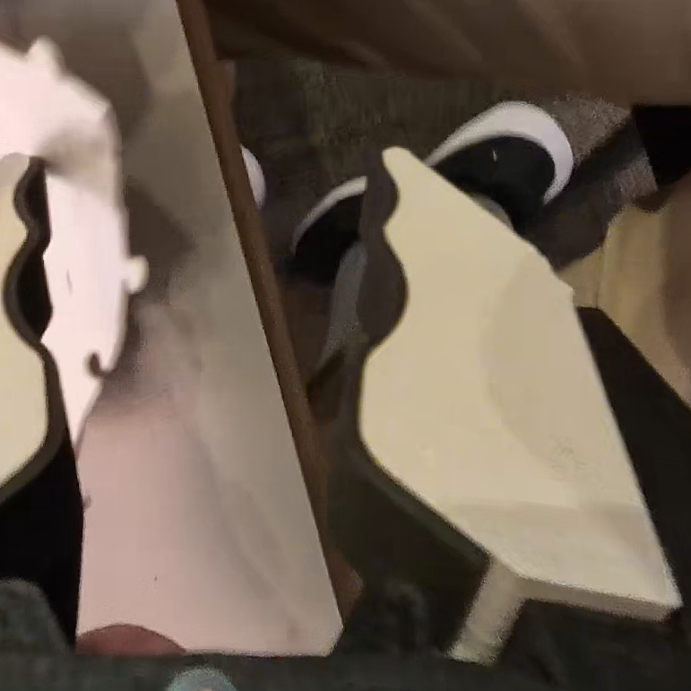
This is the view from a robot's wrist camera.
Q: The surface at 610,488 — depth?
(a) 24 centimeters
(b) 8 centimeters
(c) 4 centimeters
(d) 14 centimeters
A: (b) 8 centimeters
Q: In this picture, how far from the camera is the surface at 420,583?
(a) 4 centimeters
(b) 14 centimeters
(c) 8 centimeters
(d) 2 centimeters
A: (c) 8 centimeters
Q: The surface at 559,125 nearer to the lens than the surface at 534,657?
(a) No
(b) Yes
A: (a) No
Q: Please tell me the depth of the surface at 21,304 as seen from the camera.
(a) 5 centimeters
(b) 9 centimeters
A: (b) 9 centimeters
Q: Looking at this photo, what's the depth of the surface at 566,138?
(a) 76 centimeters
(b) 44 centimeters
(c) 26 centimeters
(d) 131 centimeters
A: (a) 76 centimeters
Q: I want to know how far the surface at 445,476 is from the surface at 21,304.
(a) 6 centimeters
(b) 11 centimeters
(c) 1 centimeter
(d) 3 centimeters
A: (a) 6 centimeters
